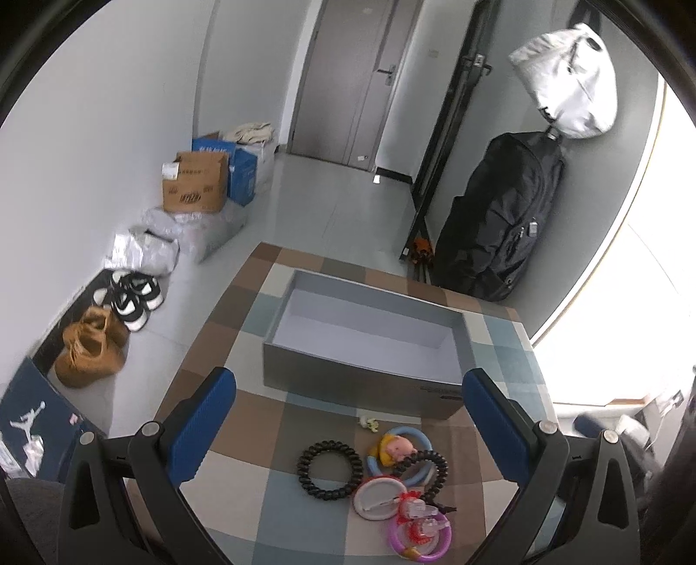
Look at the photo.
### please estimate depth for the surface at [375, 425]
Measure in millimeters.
Approx. 216 mm

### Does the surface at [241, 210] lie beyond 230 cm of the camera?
No

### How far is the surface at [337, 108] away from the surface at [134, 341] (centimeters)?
Approx. 235.4 cm

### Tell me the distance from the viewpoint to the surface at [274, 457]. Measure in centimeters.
Approx. 17.6 cm

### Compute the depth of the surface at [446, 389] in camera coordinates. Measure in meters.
Approx. 0.198 m

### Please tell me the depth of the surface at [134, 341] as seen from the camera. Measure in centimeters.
Approx. 60.7 cm

